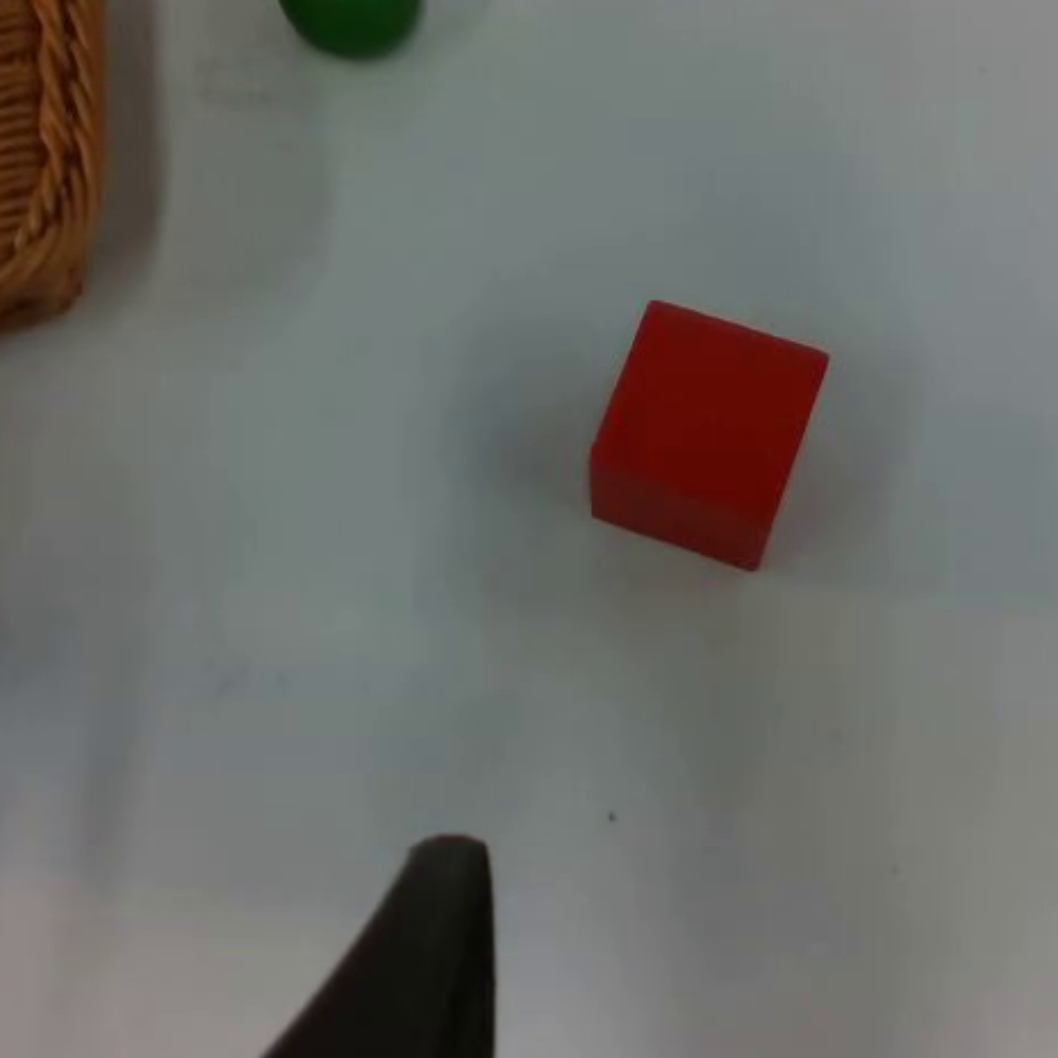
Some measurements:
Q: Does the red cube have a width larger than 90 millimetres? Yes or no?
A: No.
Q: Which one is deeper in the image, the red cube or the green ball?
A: The more distant is the green ball.
